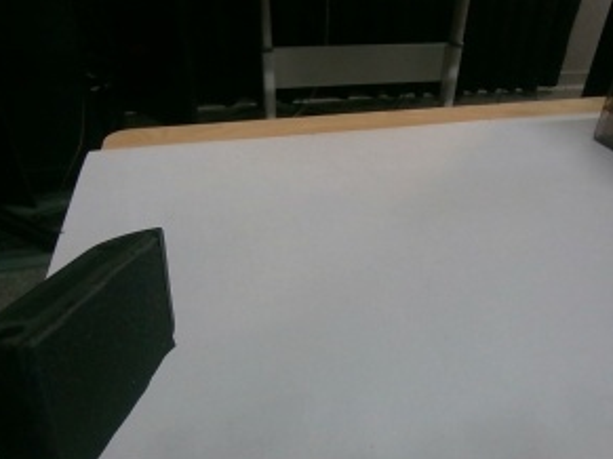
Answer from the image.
By how much does the camera's distance to the point at [371, 55] exceed its distance to the point at [302, 401] (millimetres)?
1525

Need depth of the point at [108, 41] from the camera. Answer in millimetres.
1887

I need the actual distance from the point at [74, 177] to the point at [196, 422], not the on-screen one. Answer in millimetres.
1353

The point at [74, 177] or the point at [441, 188], which one's closer?
point at [441, 188]

The point at [388, 245] is it farther from camera than the point at [196, 422]? Yes or no?
Yes

